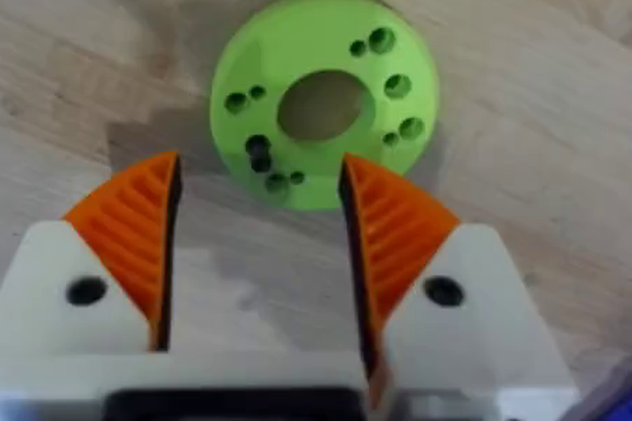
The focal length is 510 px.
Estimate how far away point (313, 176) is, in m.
0.21
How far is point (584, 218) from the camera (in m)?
0.26
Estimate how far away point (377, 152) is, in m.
0.21
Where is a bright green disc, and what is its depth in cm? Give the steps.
Position in the image: (319, 32)
Endpoints: (219, 150), (425, 43)
Size in the image = √((425 - 219)² + (150 - 43)²) = 232 px
Actual size ≈ 8.8 cm
Distance from the camera = focal length · actual size / size in the image = 510 · 8.8 / 232 = 19.3 cm
